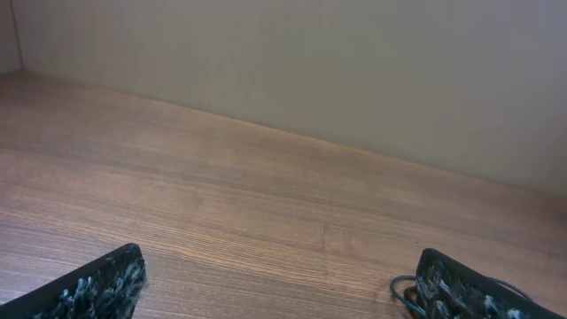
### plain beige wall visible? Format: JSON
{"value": true}

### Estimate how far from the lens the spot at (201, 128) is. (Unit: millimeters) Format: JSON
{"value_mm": 545}

